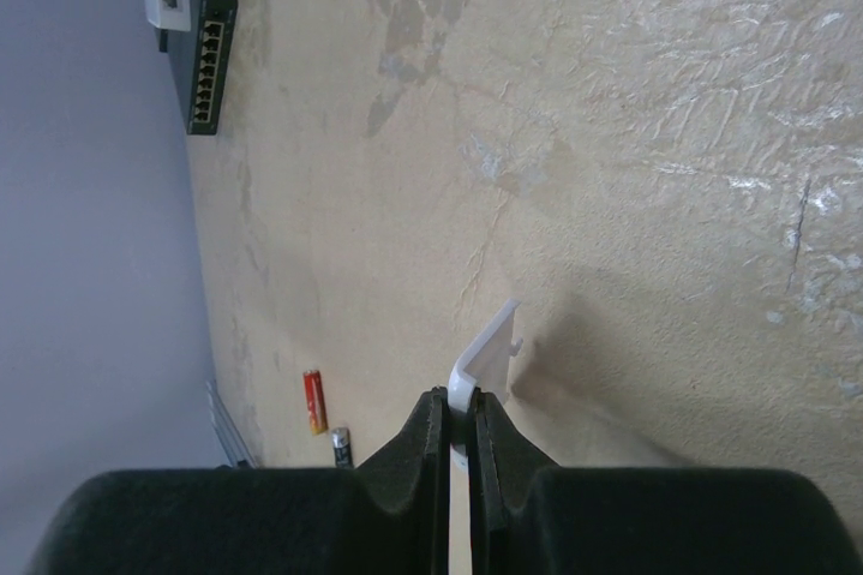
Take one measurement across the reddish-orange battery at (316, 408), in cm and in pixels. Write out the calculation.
Real size ≈ 4.3 cm
Endpoints: (311, 370), (320, 433)
Size in the image = √((320 − 311)² + (433 − 370)²) = 64 px
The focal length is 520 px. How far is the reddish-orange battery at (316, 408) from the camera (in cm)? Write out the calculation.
Distance from the camera = focal length × real size ÷ size in the image = 520 × 4.3 ÷ 64 = 34.9 cm
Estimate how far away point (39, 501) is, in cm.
67.4
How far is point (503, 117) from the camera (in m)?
0.16
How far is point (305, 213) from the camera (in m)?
0.33
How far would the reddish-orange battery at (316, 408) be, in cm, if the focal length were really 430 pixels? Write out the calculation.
Distance from the camera = focal length × real size ÷ size in the image = 430 × 4.3 ÷ 64 = 28.9 cm
